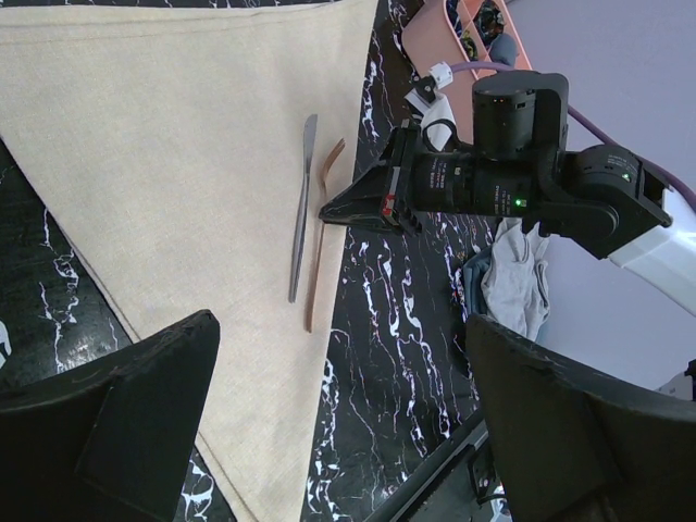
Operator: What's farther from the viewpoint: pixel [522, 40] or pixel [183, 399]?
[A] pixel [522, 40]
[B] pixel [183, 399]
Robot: A
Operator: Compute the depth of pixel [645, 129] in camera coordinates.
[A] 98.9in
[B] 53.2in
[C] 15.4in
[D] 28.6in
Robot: D
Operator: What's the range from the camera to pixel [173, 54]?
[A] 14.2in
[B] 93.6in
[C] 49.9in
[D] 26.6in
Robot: A
